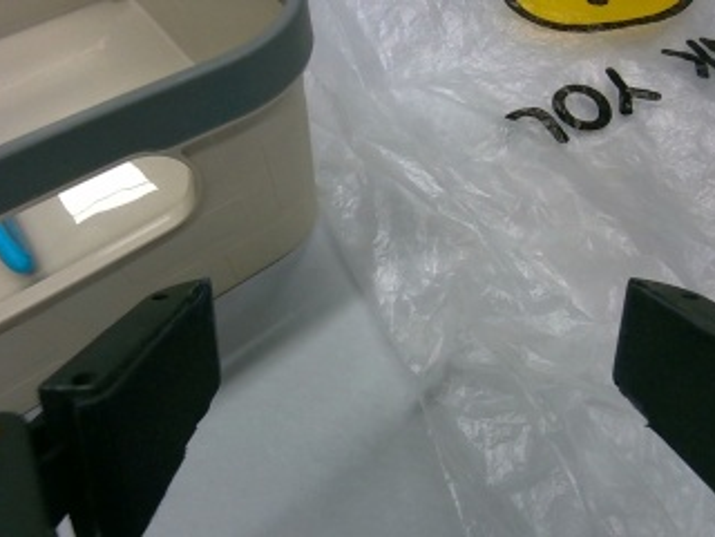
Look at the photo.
The distance of the point at x=450, y=137 from the grey-rimmed bin at x=130, y=106 is about 15 centimeters.
The camera is separated from the grey-rimmed bin at x=130, y=106 by 11 centimeters.
Along the camera's viewing axis, the point at x=110, y=455 is 6 centimeters out.
